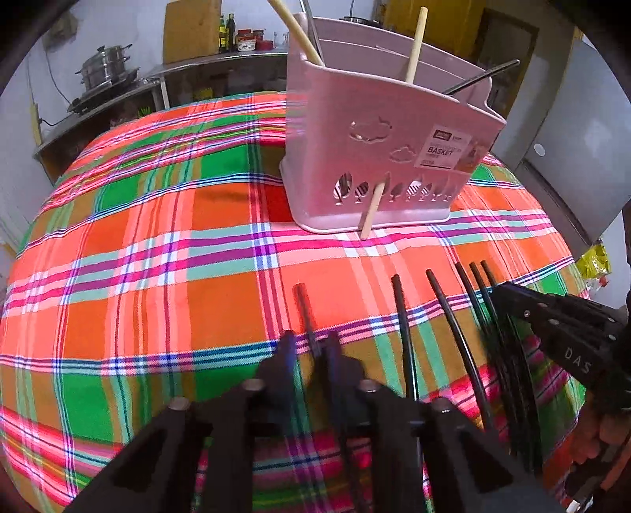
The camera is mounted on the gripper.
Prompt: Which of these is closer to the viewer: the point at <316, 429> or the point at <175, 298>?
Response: the point at <316, 429>

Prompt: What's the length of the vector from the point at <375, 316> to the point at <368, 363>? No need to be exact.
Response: approximately 1 in

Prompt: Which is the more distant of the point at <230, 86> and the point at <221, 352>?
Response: the point at <230, 86>

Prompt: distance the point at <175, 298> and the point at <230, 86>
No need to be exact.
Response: approximately 57 in

